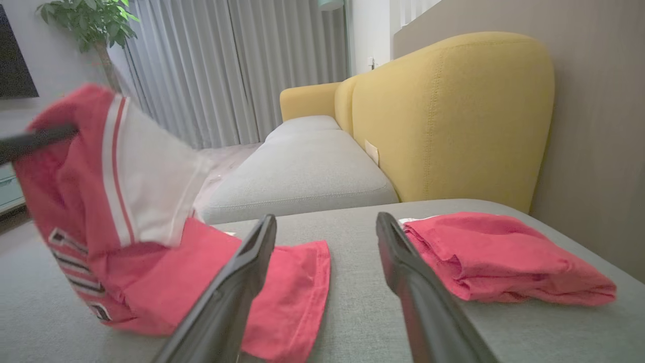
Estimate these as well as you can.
At what distance from the camera does the yellow backrest near <453, 115> appear? Reply in plain English. The yellow backrest near <453, 115> sits about 52.3 centimetres away.
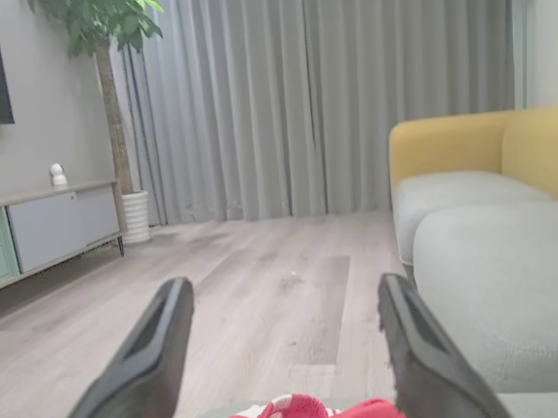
At what distance from the camera does the spot at pixel <236, 308> appear? Reply in plain English. The spot at pixel <236, 308> sits about 192.0 centimetres away.
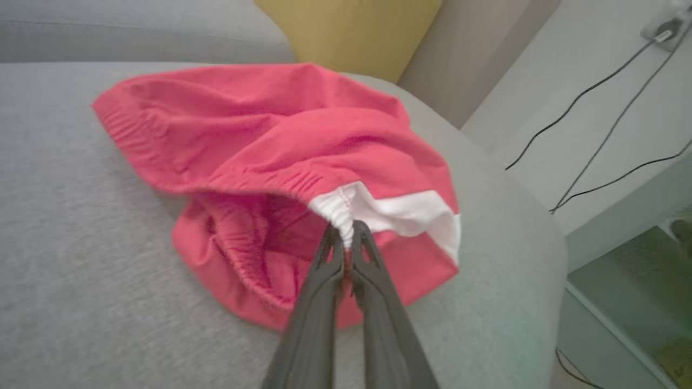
At what distance from the camera does the spot at pixel <254, 108> appear? Reply in plain English. The spot at pixel <254, 108> sits about 18.1 centimetres away.
